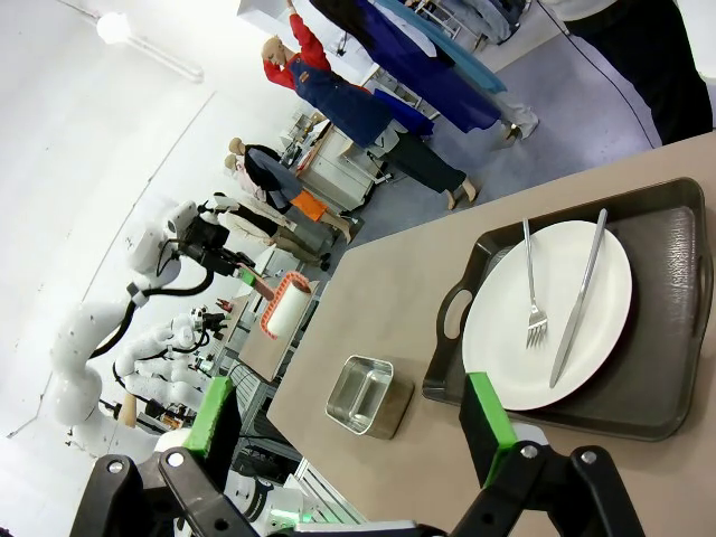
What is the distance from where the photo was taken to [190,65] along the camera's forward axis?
463.6 cm

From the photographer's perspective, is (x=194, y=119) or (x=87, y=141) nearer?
(x=87, y=141)

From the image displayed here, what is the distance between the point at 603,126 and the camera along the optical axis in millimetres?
1726

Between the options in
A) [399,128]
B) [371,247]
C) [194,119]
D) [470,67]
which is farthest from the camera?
[194,119]

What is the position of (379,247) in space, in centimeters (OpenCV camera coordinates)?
(5.6, -7.4, 109.7)

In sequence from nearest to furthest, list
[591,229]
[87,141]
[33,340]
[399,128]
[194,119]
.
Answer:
1. [591,229]
2. [399,128]
3. [33,340]
4. [87,141]
5. [194,119]

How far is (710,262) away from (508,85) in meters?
3.099

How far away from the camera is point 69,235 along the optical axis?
12.759ft

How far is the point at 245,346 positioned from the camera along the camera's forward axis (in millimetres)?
2894

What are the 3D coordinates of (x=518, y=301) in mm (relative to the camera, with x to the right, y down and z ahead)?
(216, 36, 523)

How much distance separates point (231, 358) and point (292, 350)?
2009mm

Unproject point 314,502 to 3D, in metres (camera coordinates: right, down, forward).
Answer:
(-0.116, 0.599, 0.953)

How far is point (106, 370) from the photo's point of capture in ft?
12.635

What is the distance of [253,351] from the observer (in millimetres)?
2617

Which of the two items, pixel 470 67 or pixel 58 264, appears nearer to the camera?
pixel 470 67

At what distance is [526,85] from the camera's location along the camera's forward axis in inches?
103.52

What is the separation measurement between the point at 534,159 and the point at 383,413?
204.8cm

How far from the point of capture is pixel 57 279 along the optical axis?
378.9 centimetres

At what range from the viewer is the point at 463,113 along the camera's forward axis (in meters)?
2.352

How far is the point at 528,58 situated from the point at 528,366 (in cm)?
322.2

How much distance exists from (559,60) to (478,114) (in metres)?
0.860

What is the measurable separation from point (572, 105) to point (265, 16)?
122.87 inches

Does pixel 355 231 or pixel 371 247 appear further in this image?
pixel 355 231
